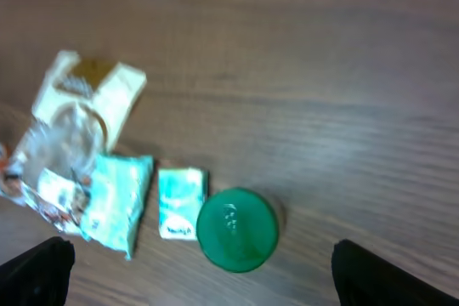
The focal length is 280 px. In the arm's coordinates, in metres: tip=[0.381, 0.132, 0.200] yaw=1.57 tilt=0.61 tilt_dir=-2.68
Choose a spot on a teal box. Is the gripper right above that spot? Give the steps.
Teal box: pixel (182, 182)
Going straight down, the gripper lands at: (255, 213)
Error right in the picture ≈ -0.087 m
Error up in the picture ≈ 0.024 m
Picture right, in the arm's axes = (cos(yaw), sin(yaw)) = (cos(1.57), sin(1.57)) = (0.001, 1.000)
Picture up, in the arm's axes = (-sin(yaw), cos(yaw)) = (-1.000, 0.001)
Move = error right × picture right + error up × picture up = -0.087 × (0.001, 1.000) + 0.024 × (-1.000, 0.001) = (-0.024, -0.087) m
Target = tip + move = (0.381, 0.132) + (-0.024, -0.087) = (0.357, 0.045) m
Length of the move = √((-0.024)² + (-0.087)²) = 0.090 m
Lined up (within 0.02 m)? 0.090 ≥ 0.02, so no
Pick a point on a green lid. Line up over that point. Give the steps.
Green lid: pixel (237, 222)
Going straight down, the gripper lands at: (255, 213)
Error right in the picture ≈ -0.015 m
Error up in the picture ≈ -0.007 m
Picture right, in the arm's axes = (cos(yaw), sin(yaw)) = (cos(1.57), sin(1.57)) = (0.001, 1.000)
Picture up, in the arm's axes = (-sin(yaw), cos(yaw)) = (-1.000, 0.001)
Move = error right × picture right + error up × picture up = -0.015 × (0.001, 1.000) + (-0.007) × (-1.000, 0.001) = (0.007, -0.015) m
Target = tip + move = (0.381, 0.132) + (0.007, -0.015) = (0.388, 0.117) m
Length of the move = √(0.007² + (-0.015)²) = 0.017 m
Lined up already (within 0.02 m)? 0.017 < 0.02, so yes
